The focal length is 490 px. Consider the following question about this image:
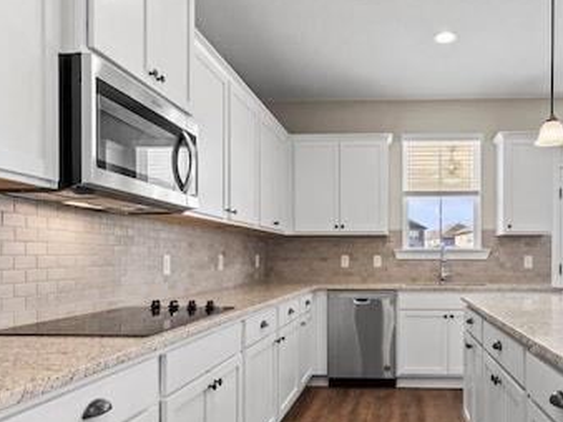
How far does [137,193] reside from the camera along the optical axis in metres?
1.88

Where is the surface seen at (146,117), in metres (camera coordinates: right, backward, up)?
(-0.46, -1.96, 0.33)

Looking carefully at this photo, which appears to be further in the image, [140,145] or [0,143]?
[140,145]

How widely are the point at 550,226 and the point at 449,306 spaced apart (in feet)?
4.21

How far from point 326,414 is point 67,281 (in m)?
2.01

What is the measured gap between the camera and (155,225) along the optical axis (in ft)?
9.86

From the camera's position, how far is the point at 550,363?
123 cm

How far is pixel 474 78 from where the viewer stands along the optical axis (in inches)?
168

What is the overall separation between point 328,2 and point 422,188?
7.29ft

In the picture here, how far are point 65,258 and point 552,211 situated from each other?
157 inches

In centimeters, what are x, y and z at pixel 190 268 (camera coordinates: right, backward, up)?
(-58, -344, -39)

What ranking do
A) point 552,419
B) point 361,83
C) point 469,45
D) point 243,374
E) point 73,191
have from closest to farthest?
point 552,419
point 73,191
point 243,374
point 469,45
point 361,83

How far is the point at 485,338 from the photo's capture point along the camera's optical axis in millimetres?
2169

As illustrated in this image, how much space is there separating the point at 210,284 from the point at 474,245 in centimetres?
257

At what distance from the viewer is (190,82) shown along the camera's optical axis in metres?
2.38

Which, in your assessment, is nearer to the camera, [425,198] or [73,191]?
[73,191]

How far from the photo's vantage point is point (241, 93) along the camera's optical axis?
3478 mm

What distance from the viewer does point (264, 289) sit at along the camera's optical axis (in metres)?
3.92

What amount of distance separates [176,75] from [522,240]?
3669 millimetres

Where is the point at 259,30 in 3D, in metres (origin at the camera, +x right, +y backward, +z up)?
(-0.11, -3.68, 1.23)

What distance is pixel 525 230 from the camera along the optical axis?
4291mm

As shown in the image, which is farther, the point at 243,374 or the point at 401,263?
the point at 401,263

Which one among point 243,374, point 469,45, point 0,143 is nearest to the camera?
point 0,143
